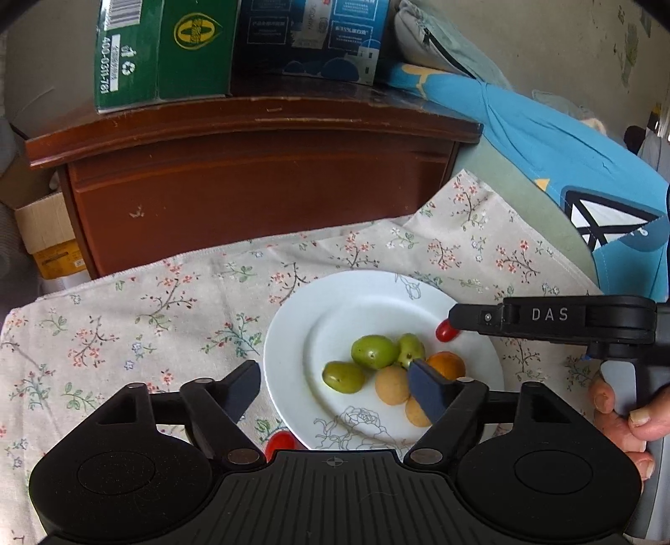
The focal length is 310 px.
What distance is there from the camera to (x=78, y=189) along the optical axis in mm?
197

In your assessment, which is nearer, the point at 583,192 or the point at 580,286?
the point at 583,192

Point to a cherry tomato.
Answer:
[446, 332]

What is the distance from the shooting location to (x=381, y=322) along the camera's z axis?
28.6cm

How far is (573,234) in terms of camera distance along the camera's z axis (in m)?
0.262

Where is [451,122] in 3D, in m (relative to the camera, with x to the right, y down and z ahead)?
(0.136, -0.195, 0.311)

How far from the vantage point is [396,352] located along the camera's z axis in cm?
23.4

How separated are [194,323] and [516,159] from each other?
38.9 cm

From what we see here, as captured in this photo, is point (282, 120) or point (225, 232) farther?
point (225, 232)

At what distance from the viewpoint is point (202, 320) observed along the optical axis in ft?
0.845

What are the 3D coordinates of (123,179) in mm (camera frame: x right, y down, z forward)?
(-186, -96, 215)

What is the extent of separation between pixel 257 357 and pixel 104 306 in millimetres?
165

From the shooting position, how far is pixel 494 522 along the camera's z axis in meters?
0.038

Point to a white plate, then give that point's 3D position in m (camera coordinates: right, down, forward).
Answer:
(335, 310), at (-0.001, 0.019, 0.284)

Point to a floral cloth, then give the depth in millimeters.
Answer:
(125,327), 233 millimeters

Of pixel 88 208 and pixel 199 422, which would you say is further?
pixel 88 208

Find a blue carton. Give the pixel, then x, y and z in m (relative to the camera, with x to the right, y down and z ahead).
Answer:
[314, 33], at (-0.033, -0.402, 0.369)

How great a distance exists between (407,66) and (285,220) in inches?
14.88

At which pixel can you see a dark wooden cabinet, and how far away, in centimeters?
(251, 176), 27.7 centimeters

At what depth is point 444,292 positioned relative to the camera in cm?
32.8

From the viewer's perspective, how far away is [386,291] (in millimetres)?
308

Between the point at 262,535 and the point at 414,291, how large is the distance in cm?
29.0

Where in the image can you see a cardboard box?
(42,226)
